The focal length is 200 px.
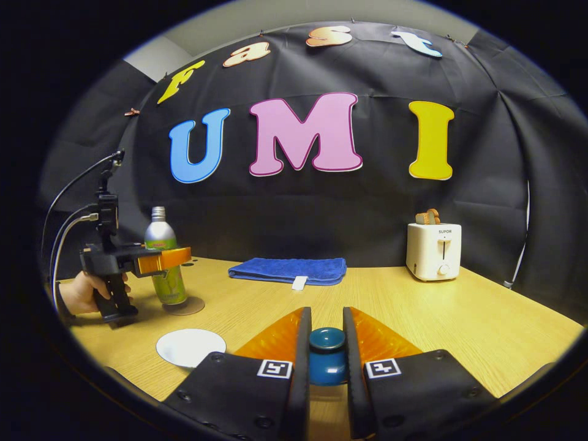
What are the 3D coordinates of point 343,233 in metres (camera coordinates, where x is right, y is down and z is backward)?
(0.166, 0.048, -0.640)

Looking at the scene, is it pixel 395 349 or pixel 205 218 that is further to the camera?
pixel 205 218

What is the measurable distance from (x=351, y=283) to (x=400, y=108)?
2.143ft

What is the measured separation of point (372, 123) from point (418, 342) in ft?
2.150

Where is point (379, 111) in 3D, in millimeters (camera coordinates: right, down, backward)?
(260, -409, -506)

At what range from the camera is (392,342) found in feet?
0.246

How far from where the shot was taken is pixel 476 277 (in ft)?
1.160

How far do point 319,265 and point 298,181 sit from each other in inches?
12.59

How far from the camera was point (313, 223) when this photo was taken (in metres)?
0.660

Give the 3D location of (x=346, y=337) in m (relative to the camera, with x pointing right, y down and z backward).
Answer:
(0.027, 0.076, -0.091)

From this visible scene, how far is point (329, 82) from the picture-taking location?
0.528 m

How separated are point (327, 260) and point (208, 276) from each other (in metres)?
0.420

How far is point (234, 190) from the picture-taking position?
704 millimetres

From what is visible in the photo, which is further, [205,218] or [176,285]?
[205,218]

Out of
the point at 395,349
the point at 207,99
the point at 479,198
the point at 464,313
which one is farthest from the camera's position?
the point at 207,99

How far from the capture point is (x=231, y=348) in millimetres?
212

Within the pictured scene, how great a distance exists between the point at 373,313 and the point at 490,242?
574 mm

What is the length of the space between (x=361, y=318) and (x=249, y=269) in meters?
0.550

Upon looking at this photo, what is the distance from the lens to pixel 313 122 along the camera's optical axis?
574 mm

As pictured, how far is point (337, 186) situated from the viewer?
60.9cm

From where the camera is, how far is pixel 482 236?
444mm

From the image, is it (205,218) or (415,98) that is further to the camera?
(205,218)

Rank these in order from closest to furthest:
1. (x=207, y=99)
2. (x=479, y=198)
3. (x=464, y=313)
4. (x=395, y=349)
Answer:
(x=395, y=349), (x=464, y=313), (x=479, y=198), (x=207, y=99)
